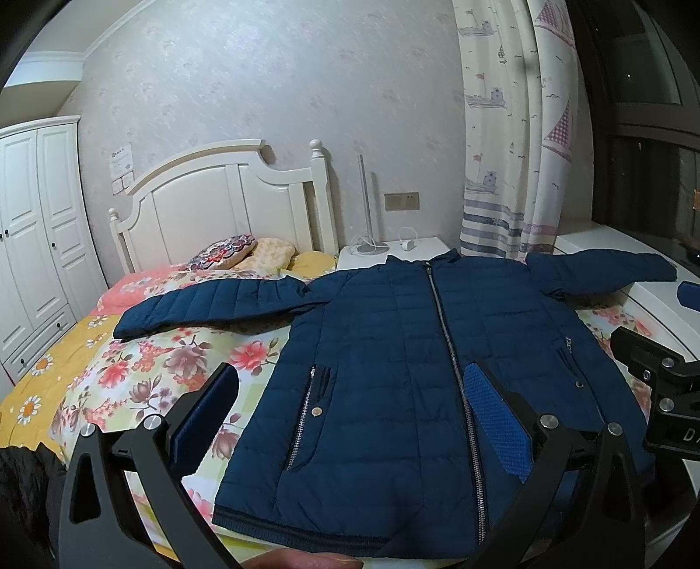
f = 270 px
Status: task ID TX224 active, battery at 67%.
For the nightstand @ x=357, y=259 and the jacket @ x=394, y=376, which is farther from the camera?
the nightstand

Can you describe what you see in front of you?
A quilted jacket is spread out on a bed with floral bedding, in a bedroom with a wardrobe, a bedside table and a curtained window.

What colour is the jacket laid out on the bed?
Dark blue.

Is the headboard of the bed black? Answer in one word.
White.

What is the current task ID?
TX224.

